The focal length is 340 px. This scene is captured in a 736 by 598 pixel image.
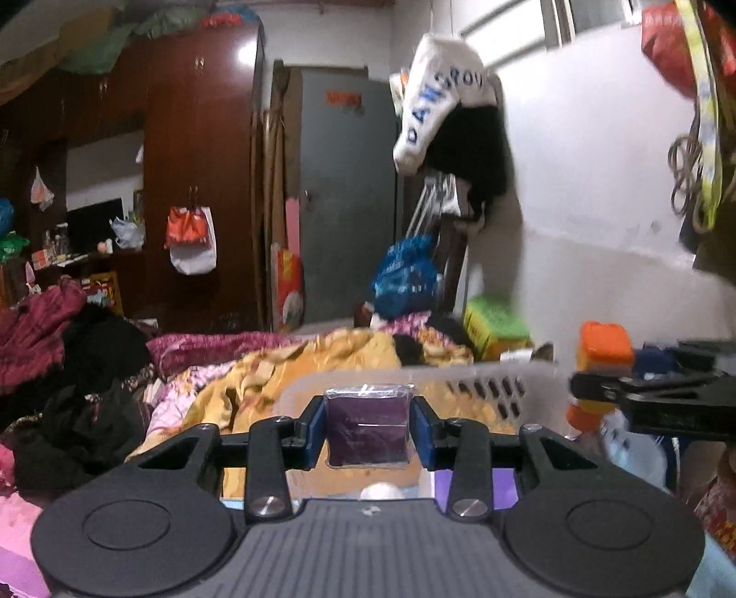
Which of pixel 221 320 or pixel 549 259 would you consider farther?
pixel 221 320

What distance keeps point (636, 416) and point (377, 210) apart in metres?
2.518

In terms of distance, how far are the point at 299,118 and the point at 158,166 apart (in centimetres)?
101.8

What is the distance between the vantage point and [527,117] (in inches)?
37.84

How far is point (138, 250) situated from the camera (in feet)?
6.229

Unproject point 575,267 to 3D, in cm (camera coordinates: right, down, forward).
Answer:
(61.4, -17.9, 88.2)

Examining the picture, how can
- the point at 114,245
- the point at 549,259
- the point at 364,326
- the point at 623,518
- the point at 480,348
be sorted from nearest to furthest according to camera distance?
1. the point at 623,518
2. the point at 549,259
3. the point at 480,348
4. the point at 364,326
5. the point at 114,245

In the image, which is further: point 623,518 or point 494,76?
point 494,76

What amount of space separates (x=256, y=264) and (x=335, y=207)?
0.701 m

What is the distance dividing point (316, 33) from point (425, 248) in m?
2.102

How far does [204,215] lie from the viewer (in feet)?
6.203

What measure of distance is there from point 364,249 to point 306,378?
7.743 feet

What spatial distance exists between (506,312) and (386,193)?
63.48 inches

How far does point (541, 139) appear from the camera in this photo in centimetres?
92.8

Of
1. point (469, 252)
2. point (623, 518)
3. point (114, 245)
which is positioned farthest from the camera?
point (114, 245)

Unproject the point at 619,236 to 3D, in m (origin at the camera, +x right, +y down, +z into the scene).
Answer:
(0.654, -0.240, 0.704)

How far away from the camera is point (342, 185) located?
2.327 meters

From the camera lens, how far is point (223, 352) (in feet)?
3.453

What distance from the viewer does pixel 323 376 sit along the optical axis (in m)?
0.283

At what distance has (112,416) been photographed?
2.364 feet

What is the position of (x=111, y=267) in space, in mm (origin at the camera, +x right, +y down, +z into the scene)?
(-1797, -416, 1878)

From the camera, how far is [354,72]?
2.139 m

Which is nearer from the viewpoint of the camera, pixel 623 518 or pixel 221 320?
pixel 623 518
